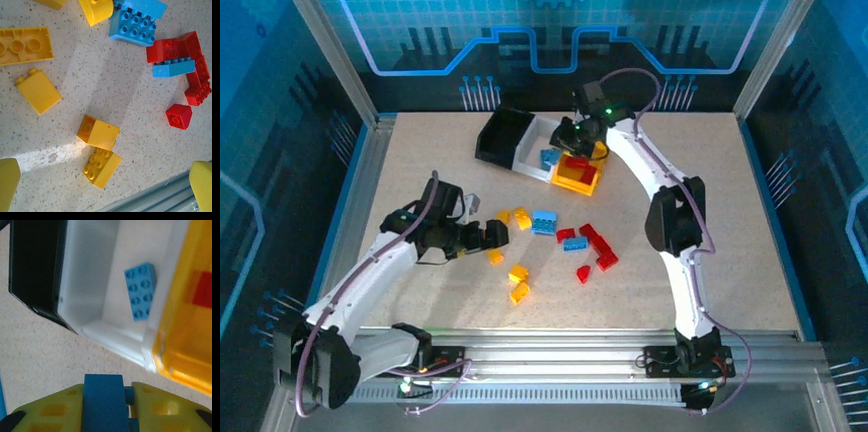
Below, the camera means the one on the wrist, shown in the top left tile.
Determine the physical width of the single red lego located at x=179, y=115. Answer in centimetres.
about 4.2 centimetres
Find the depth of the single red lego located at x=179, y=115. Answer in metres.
about 0.285 metres
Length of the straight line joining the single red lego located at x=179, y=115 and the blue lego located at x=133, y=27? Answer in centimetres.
about 16.0 centimetres
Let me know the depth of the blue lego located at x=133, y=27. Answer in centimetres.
about 22.4 centimetres
